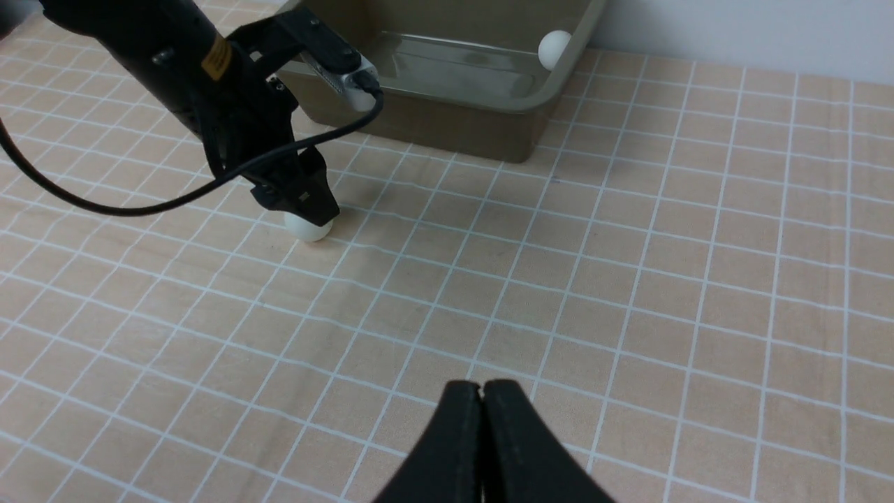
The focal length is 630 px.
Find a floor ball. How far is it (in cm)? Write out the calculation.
Location: (307, 228)
Opposite edges: (285, 226), (328, 232)
Apparent size = sqrt((328 - 285)^2 + (232 - 226)^2) = 43 px
Actual size: about 3.7 cm
Distance from the camera = focal length * actual size / apparent size = 630 * 3.7 / 43 = 54.2 cm
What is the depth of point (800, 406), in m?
0.41
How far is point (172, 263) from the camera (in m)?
0.57
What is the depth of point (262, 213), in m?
0.60
